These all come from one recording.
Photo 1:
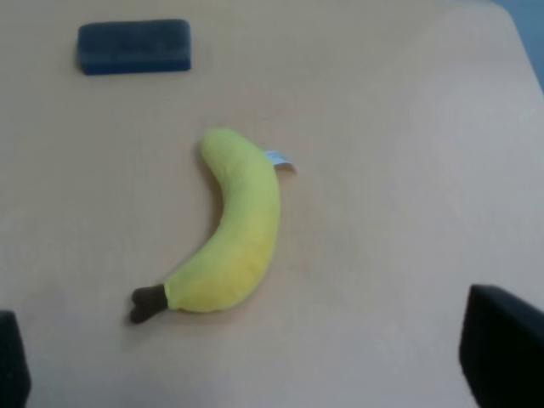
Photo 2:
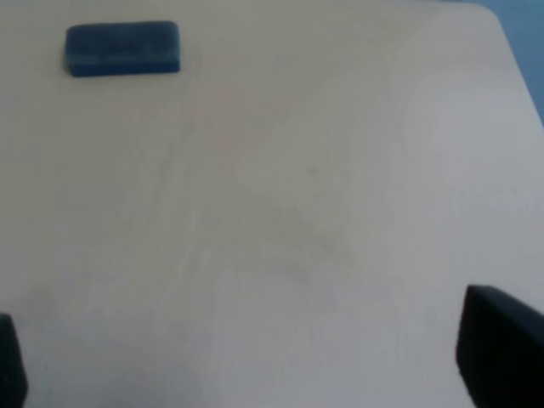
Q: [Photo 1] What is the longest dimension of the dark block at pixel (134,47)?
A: ~11.0 cm
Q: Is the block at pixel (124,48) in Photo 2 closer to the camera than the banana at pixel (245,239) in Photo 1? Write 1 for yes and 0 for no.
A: 0
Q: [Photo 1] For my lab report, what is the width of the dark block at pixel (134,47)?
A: ~5.4 cm
